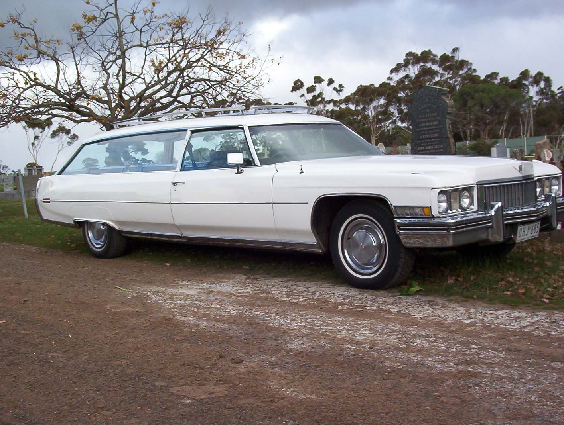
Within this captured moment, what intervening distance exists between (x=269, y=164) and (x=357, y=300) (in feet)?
5.93

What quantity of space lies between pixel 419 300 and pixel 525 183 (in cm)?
155

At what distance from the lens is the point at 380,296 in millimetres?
5647

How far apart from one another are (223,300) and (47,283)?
218cm

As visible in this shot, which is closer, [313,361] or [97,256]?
[313,361]

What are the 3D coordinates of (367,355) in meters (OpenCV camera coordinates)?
(0.54, 0.91, 4.05)

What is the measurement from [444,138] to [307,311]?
27.0 feet

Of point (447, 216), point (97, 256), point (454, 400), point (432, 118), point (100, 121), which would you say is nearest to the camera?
point (454, 400)

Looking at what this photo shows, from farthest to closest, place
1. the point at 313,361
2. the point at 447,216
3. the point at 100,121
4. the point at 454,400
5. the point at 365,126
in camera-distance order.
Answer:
the point at 365,126, the point at 100,121, the point at 447,216, the point at 313,361, the point at 454,400

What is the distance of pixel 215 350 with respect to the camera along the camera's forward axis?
4.27 metres

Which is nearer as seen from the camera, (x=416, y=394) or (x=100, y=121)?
(x=416, y=394)

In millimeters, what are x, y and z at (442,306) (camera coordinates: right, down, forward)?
(1322, 778, 5231)

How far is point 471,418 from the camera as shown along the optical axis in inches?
119

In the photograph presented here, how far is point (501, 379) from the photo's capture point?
3528 millimetres

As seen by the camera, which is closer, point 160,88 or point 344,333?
point 344,333

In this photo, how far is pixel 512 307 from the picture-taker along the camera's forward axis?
5.15 m

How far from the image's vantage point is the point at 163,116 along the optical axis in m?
8.56

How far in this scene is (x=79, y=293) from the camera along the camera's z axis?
626cm

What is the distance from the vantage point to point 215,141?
717cm

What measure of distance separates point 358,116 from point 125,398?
155 feet

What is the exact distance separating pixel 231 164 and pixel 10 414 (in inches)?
146

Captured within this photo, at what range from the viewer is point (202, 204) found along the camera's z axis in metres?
6.97

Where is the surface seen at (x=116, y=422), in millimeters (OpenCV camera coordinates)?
(-819, 1040, 3174)
